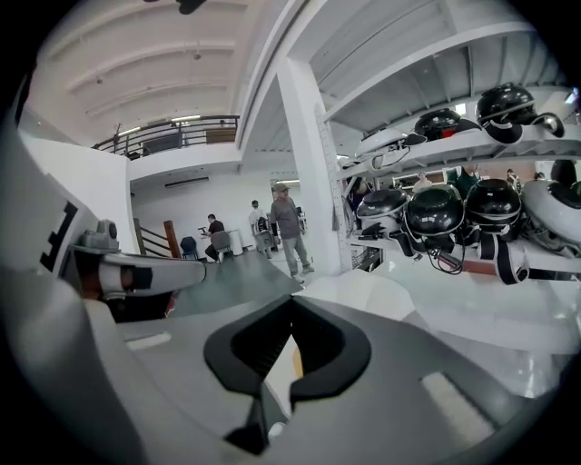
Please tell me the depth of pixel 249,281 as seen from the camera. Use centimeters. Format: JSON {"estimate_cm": 206.7}
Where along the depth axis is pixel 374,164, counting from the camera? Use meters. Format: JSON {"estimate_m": 0.539}
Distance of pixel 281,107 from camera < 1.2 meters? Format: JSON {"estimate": false}
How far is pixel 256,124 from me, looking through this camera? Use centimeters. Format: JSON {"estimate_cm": 169.8}
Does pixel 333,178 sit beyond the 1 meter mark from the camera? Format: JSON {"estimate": false}
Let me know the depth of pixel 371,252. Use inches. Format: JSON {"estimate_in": 54.4}
